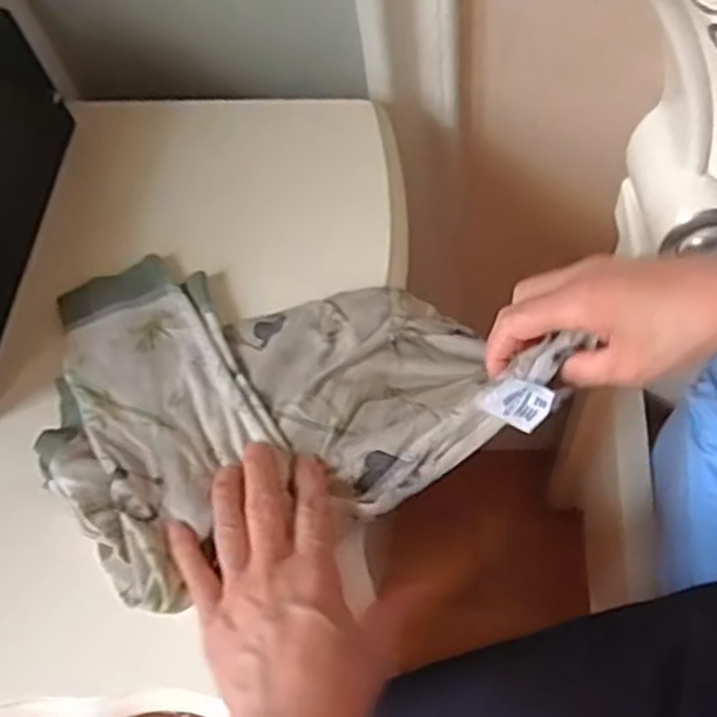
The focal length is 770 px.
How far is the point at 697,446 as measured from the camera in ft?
1.615

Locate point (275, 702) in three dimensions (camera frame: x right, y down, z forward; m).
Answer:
(-0.032, 0.135, 0.282)

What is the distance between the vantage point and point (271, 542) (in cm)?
34.3

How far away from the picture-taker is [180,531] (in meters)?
0.372

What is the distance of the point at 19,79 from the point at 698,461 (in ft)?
1.564

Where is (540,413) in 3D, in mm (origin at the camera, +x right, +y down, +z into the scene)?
(95, 32, 385)

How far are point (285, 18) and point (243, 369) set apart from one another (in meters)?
0.258

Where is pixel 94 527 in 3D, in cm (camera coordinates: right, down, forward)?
(-12.4, 8.6, 37.6)

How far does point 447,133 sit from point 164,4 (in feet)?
0.638

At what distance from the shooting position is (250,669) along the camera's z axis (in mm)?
301

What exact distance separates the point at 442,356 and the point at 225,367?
0.392 feet

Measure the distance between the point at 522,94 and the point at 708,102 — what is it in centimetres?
20.8

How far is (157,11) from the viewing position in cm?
52.7

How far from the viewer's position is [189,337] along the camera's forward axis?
0.435 m

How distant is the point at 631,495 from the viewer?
60.6 centimetres

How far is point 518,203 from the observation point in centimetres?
65.2

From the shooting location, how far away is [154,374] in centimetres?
42.5
